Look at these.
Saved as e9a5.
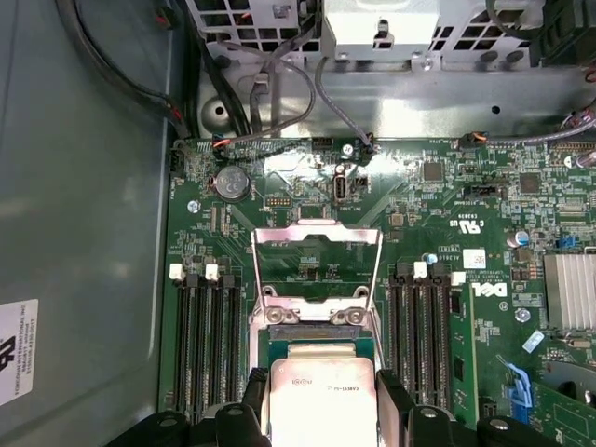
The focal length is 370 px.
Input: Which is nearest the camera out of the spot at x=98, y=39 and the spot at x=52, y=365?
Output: spot at x=52, y=365
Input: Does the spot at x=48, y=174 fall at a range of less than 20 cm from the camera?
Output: yes
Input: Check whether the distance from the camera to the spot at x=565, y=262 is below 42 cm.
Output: yes
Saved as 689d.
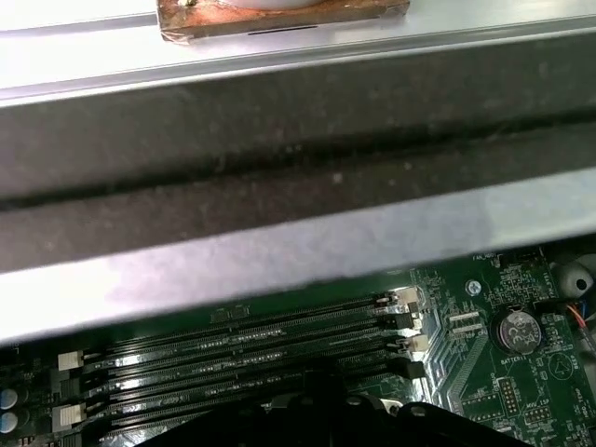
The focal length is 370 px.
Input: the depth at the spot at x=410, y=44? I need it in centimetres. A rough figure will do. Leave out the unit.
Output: 24
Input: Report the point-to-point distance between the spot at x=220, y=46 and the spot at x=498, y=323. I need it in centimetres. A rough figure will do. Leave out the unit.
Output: 22
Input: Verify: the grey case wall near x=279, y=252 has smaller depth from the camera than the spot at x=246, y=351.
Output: yes
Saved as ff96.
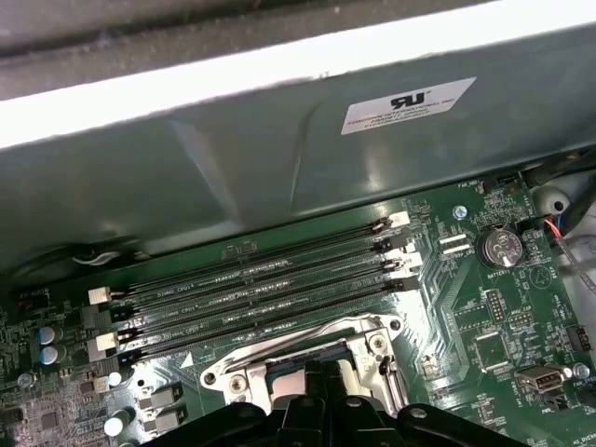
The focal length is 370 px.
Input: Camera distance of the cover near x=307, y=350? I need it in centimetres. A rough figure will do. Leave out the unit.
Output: 18
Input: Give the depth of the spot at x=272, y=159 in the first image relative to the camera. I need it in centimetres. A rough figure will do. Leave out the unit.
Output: 23
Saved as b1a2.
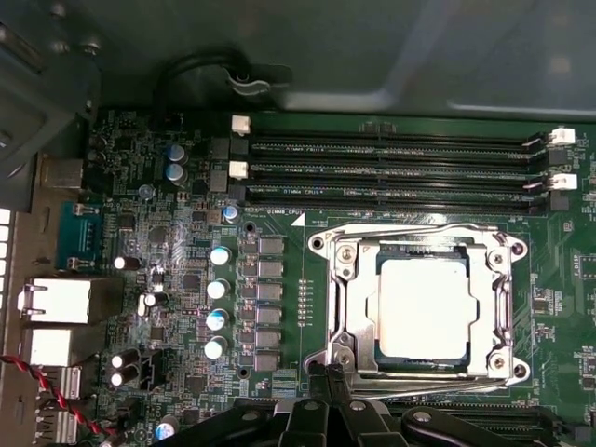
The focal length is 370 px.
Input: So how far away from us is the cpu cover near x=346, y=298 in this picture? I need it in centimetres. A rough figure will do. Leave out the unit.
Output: 17
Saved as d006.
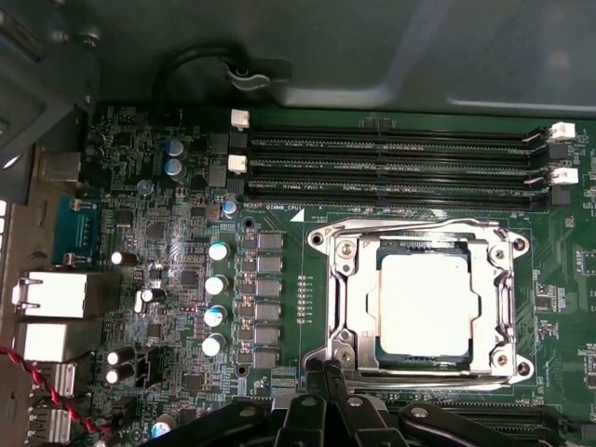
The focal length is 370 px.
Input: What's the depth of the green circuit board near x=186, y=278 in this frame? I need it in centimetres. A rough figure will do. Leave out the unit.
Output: 17
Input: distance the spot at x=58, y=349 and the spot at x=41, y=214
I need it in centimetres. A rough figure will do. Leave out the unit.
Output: 5
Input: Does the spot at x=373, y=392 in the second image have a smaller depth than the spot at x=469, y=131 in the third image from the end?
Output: no
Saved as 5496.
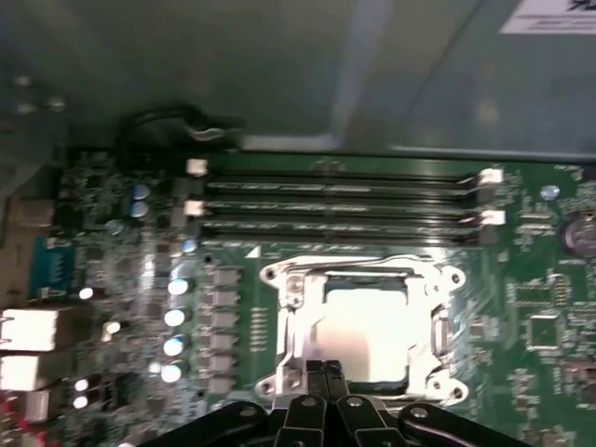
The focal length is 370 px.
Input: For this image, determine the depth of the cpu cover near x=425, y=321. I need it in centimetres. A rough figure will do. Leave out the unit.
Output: 18
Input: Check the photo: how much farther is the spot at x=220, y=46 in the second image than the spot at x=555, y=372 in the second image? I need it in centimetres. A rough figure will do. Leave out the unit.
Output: 5
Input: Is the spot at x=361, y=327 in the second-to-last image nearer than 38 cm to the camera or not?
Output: yes
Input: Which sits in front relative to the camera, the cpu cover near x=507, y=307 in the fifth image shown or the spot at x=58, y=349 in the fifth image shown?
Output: spot at x=58, y=349 in the fifth image shown
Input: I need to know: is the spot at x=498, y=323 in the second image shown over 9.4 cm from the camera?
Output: yes
